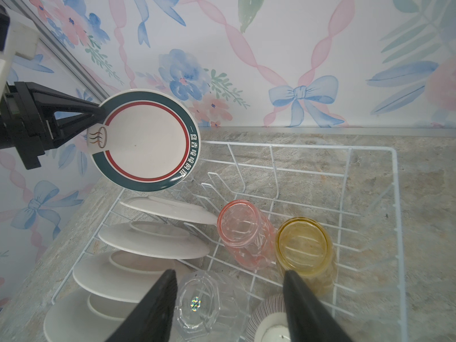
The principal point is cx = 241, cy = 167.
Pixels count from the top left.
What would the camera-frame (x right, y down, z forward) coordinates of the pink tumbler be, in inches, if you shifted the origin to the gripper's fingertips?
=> (0.9, 1.0, 6.3)
